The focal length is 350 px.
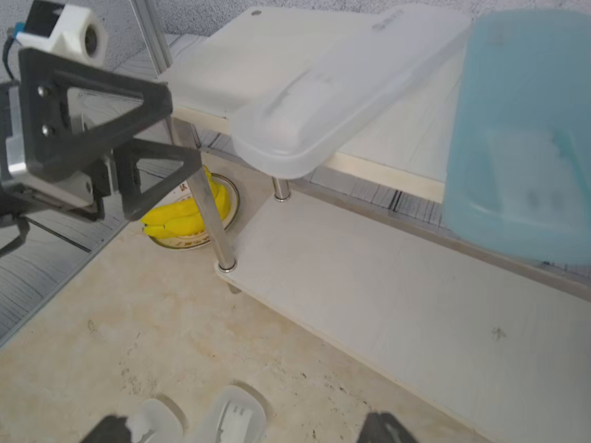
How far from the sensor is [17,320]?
59.5 cm

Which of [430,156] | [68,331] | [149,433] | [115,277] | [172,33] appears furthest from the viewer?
[172,33]

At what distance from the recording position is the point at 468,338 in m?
0.44

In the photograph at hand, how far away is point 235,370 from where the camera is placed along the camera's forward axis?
0.50 meters

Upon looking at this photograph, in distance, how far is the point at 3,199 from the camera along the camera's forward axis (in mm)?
204

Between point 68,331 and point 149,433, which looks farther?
point 68,331

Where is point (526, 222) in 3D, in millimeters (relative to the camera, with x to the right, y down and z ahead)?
(103, 0, 176)

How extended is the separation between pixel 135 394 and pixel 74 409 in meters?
0.10

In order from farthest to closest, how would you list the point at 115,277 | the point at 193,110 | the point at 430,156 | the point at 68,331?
the point at 115,277 → the point at 68,331 → the point at 193,110 → the point at 430,156

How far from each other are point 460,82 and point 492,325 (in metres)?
0.30

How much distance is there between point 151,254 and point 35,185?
49.7cm

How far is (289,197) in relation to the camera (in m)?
0.61

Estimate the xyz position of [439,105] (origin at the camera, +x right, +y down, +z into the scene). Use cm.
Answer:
(9.7, -7.4, 25.6)

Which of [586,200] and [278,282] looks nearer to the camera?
[586,200]

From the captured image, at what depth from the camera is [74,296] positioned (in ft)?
1.95

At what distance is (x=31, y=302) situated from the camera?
60.9 centimetres

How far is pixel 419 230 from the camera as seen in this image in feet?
1.77

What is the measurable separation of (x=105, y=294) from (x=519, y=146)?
62.4 cm

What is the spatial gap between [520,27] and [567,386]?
1.107ft

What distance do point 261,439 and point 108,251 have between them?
439 millimetres

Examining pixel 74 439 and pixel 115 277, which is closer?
pixel 74 439

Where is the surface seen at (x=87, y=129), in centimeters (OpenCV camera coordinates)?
(-11.5, -4.7, 17.8)

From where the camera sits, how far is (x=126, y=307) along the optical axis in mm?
573
